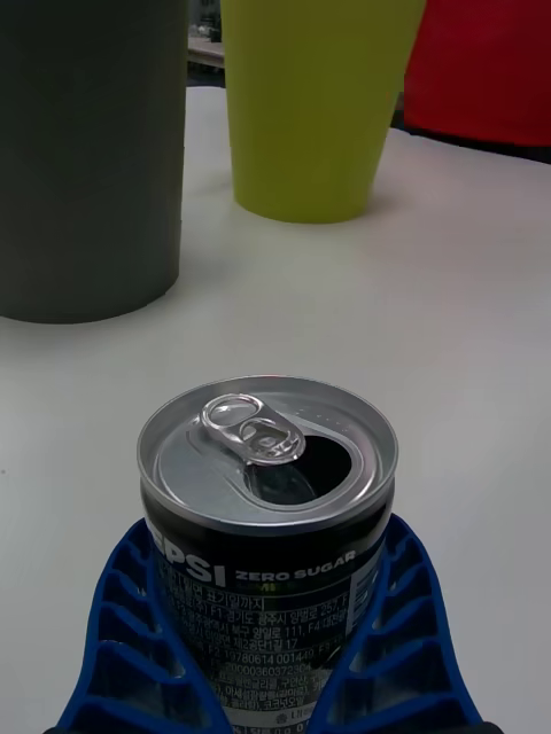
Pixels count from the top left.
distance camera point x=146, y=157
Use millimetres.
I'd estimate 266 millimetres.
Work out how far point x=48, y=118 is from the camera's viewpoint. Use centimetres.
22.7 centimetres or so.
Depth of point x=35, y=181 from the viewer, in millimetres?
It's about 244 millimetres away.
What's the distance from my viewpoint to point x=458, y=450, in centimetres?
Approximately 23.8 centimetres.
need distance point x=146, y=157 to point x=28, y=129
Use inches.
Straight line: 2.5 inches.
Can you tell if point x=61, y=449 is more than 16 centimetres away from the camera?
Yep.
